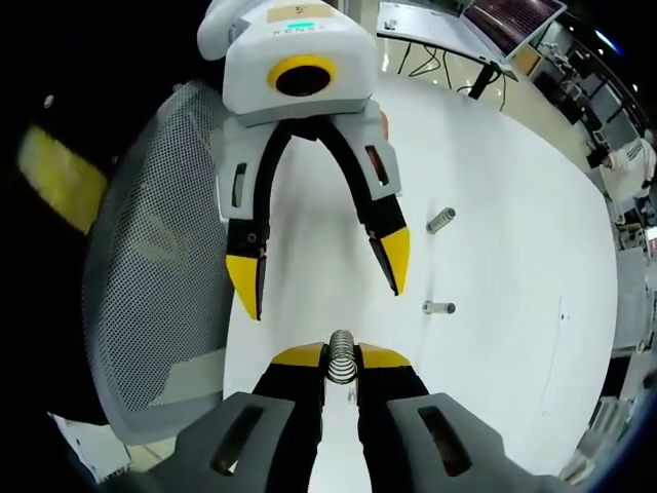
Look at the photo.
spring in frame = 1
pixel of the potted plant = No potted plant visible
